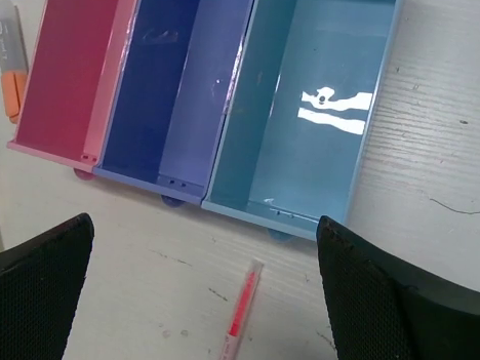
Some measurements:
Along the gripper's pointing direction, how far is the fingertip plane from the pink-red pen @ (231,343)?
About 0.3 inches.
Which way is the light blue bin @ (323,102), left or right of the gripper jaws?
Right.
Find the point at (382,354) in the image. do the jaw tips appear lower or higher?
Higher.
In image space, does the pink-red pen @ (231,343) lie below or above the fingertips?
Below.
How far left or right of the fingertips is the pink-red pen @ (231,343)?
0.5 inches right.
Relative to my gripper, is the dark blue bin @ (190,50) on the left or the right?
Left.
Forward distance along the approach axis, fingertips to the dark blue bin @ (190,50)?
About 7.4 inches.
